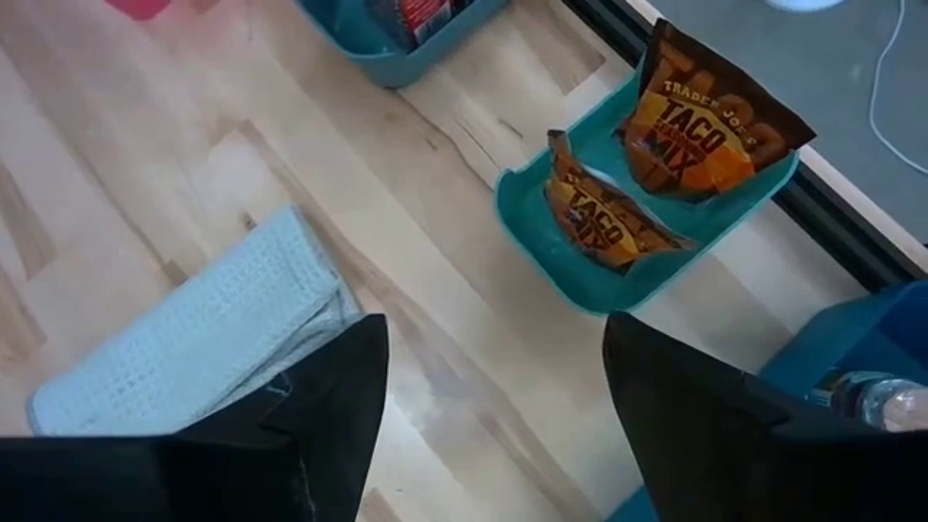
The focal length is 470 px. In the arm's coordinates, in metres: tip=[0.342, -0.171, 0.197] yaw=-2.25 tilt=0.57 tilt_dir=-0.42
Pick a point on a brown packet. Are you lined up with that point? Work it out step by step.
Brown packet: pixel (706, 129)
Spot straight below the gripper: (528, 344)
Offset right in the picture ≈ 0.091 m
Offset up in the picture ≈ 0.104 m
Picture right, in the arm's axes = (cos(yaw), sin(yaw)) = (cos(-2.25), sin(-2.25)) = (-0.628, -0.778)
Picture up, in the arm's axes = (-sin(yaw), cos(yaw)) = (0.778, -0.628)
Move = offset right × picture right + offset up × picture up = 0.091 × (-0.628, -0.778) + 0.104 × (0.778, -0.628) = (0.024, -0.136) m
Target = tip + move = (0.342, -0.171) + (0.024, -0.136) = (0.366, -0.307) m
Length of the move = √(0.024² + (-0.136)²) = 0.138 m
Lined up (within 0.02 m)? 0.138 ≥ 0.02, so no
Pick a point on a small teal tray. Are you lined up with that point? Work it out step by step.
Small teal tray: pixel (392, 65)
Spot straight below the gripper: (528, 344)
Offset right in the picture ≈ -0.082 m
Offset up in the picture ≈ 0.177 m
Picture right, in the arm's axes = (cos(yaw), sin(yaw)) = (cos(-2.25), sin(-2.25)) = (-0.628, -0.778)
Picture up, in the arm's axes = (-sin(yaw), cos(yaw)) = (0.778, -0.628)
Move = offset right × picture right + offset up × picture up = -0.082 × (-0.628, -0.778) + 0.177 × (0.778, -0.628) = (0.189, -0.047) m
Target = tip + move = (0.342, -0.171) + (0.189, -0.047) = (0.531, -0.218) m
Length of the move = √(0.189² + (-0.047)²) = 0.195 m
Lined up (within 0.02 m)? 0.195 ≥ 0.02, so no
